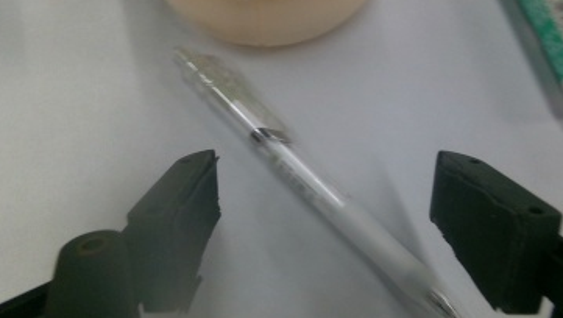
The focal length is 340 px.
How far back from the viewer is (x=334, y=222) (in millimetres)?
125

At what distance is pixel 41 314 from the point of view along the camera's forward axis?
2.37 inches

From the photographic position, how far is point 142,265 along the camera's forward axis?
0.218ft

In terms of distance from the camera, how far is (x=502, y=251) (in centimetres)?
6.8

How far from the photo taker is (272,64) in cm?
14.8

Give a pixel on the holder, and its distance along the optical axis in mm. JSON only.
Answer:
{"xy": [265, 3], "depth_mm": 124}

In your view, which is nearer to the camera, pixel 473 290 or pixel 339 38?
pixel 473 290

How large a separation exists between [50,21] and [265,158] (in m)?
0.125

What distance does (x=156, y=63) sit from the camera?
0.497 feet

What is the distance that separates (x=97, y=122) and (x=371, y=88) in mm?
116

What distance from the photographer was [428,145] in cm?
13.3

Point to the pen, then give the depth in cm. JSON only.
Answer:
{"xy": [308, 190], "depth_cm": 12.9}

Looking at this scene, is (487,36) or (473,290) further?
(487,36)

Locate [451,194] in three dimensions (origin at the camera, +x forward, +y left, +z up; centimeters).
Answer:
(8.6, -4.4, -0.9)

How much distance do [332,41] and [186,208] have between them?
109mm

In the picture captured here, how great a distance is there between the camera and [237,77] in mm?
147

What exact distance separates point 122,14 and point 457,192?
0.162 m

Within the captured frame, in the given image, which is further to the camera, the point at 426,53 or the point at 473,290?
the point at 426,53

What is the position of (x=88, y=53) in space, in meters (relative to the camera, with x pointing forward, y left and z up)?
(0.155, 0.087, 0.048)
